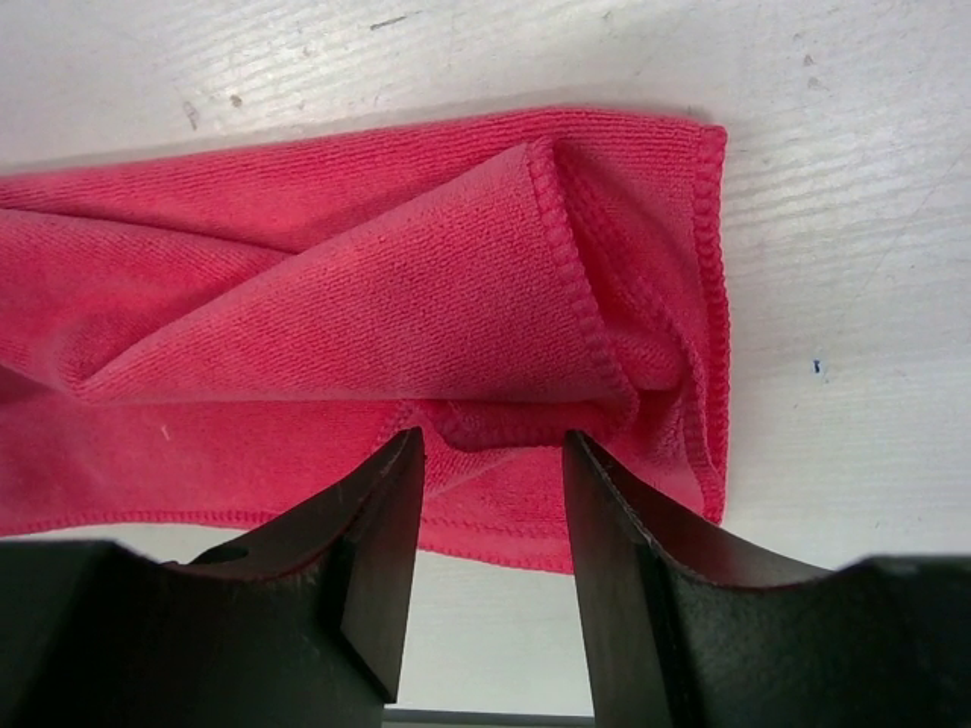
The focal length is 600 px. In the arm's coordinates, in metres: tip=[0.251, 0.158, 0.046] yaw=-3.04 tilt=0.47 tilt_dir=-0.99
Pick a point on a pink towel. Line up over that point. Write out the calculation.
Pink towel: pixel (228, 322)
Where the gripper would land: (496, 435)
Offset right in the picture ≈ -0.068 m
Offset up in the picture ≈ 0.027 m
Picture right, in the arm's axes = (cos(yaw), sin(yaw)) = (cos(-3.04), sin(-3.04)) = (-0.995, -0.101)
Picture up, in the arm's axes = (-sin(yaw), cos(yaw)) = (0.101, -0.995)
Move = offset right * picture right + offset up * picture up = -0.068 * (-0.995, -0.101) + 0.027 * (0.101, -0.995) = (0.070, -0.020) m
New position = tip + move = (0.251, 0.158) + (0.070, -0.020) = (0.321, 0.138) m
Distance to move = sqrt(0.070^2 + (-0.020)^2) = 0.073 m
Already lined up (within 0.02 m)? 0.073 >= 0.02, so no
